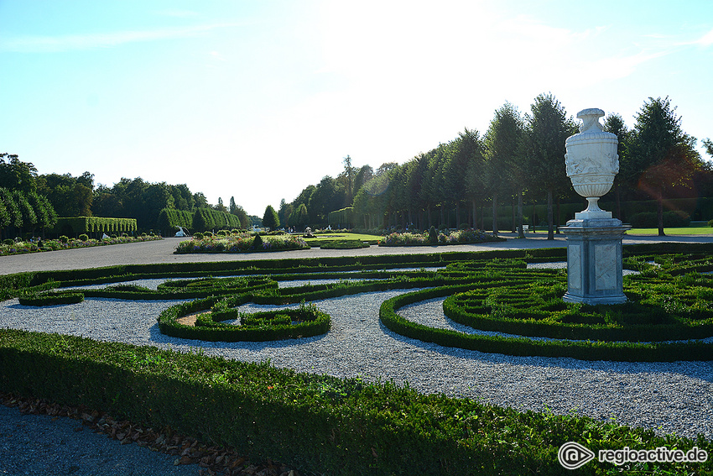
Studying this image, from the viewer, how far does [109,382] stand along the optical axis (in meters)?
4.11

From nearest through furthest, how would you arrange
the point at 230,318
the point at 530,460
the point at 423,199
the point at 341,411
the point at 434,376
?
1. the point at 530,460
2. the point at 341,411
3. the point at 434,376
4. the point at 230,318
5. the point at 423,199

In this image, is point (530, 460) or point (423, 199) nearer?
point (530, 460)

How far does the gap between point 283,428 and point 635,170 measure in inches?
1229

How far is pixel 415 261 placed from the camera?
50.7 ft

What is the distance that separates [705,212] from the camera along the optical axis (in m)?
41.8

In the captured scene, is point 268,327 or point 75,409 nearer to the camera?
point 75,409

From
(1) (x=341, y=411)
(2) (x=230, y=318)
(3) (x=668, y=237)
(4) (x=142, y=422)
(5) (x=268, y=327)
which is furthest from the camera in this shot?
(3) (x=668, y=237)

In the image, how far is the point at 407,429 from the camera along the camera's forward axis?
8.85 feet

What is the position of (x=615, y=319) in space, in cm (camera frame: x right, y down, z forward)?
(357, 112, 622)

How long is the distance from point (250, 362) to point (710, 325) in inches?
230

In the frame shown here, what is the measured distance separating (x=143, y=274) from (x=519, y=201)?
80.1 feet

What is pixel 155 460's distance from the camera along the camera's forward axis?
3492 mm

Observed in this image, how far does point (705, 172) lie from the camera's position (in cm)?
4500

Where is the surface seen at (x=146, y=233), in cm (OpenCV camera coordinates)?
(-3093, -62, 6631)

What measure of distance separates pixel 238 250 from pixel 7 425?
71.7ft

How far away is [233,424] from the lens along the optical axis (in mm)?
3340

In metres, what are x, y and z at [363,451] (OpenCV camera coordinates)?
(0.04, 1.32, 2.80)

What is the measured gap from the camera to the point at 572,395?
165 inches

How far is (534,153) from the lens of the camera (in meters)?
27.8

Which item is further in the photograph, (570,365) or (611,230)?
(611,230)

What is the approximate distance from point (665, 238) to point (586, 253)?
19.3m

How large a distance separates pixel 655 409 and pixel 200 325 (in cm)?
598
